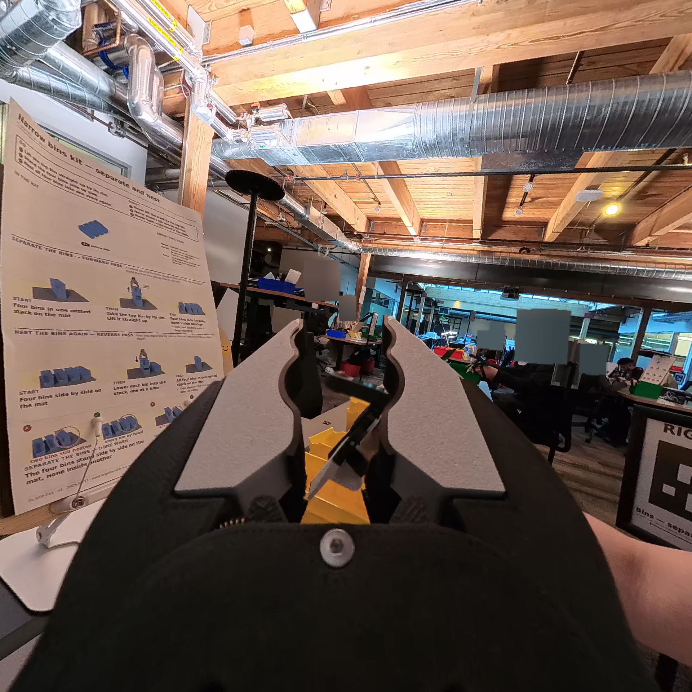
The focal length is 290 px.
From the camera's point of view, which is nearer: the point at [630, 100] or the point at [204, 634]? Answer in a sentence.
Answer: The point at [204, 634] is closer.
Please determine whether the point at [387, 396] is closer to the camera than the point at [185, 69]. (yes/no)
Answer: Yes.
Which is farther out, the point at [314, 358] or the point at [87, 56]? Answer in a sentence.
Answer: That's the point at [87, 56].
